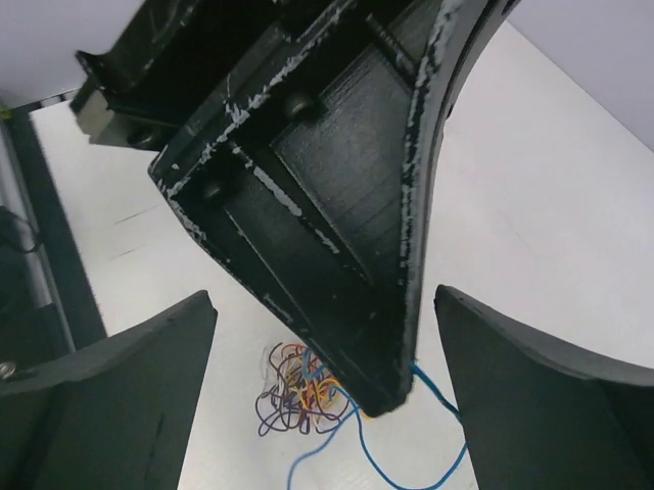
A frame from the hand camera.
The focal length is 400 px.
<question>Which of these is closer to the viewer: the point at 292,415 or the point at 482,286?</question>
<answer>point at 292,415</answer>
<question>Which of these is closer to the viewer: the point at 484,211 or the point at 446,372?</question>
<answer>point at 446,372</answer>
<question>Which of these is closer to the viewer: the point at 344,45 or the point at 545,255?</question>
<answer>point at 344,45</answer>
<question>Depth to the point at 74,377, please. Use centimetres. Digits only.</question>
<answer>7.4</answer>
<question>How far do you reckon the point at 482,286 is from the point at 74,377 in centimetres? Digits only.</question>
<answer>42.3</answer>
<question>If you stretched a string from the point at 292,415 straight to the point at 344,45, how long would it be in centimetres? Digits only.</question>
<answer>34.6</answer>
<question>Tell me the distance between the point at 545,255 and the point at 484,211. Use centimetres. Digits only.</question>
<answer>8.4</answer>
